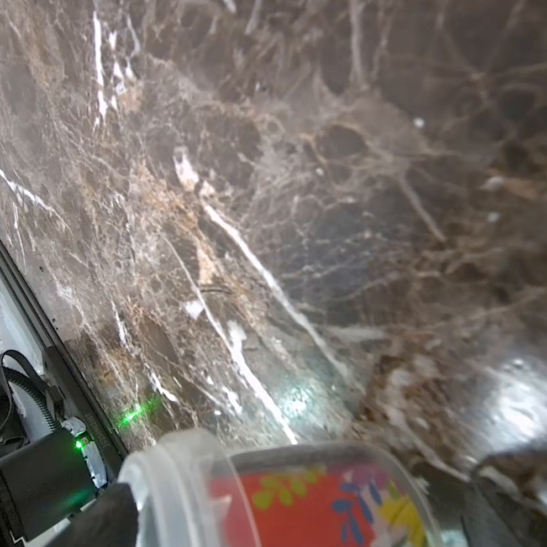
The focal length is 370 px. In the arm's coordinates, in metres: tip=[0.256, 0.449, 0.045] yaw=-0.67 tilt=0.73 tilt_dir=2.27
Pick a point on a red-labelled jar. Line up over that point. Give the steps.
Red-labelled jar: pixel (306, 545)
Spot straight below the gripper: (303, 499)
Gap right in the picture: about 0.010 m
Gap up in the picture: about 0.004 m
Picture right, in the arm's axes = (cos(yaw), sin(yaw)) = (cos(-0.67), sin(-0.67)) = (0.784, -0.621)
Picture up, in the arm's axes = (-sin(yaw), cos(yaw)) = (0.621, 0.784)
Move = gap right * picture right + gap up * picture up = 0.010 * (0.784, -0.621) + 0.004 * (0.621, 0.784) = (0.010, -0.003) m
Target = tip + move = (0.256, 0.449) + (0.010, -0.003) = (0.266, 0.446) m
Length of the move = sqrt(0.010^2 + (-0.003)^2) = 0.010 m
Lined up to begin with (within 0.02 m)? 0.010 < 0.02, so yes
